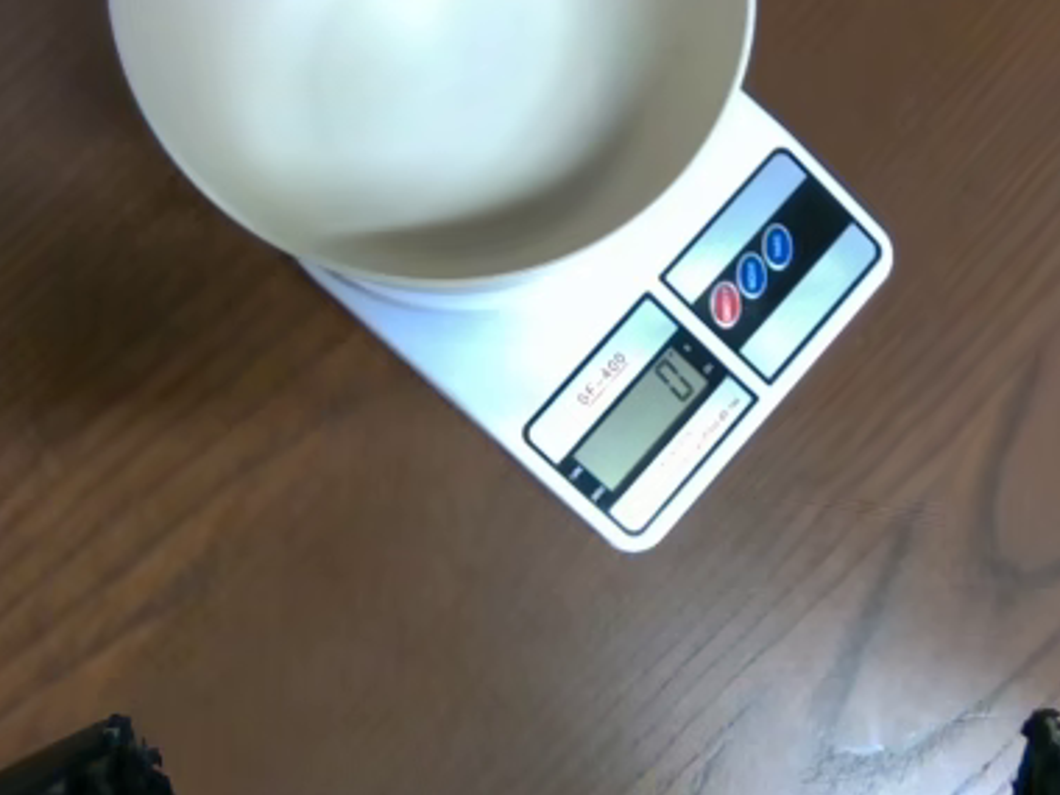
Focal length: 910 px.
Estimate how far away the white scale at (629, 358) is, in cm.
32.6
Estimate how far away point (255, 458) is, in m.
0.322
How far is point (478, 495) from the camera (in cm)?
32.8
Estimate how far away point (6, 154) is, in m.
0.322
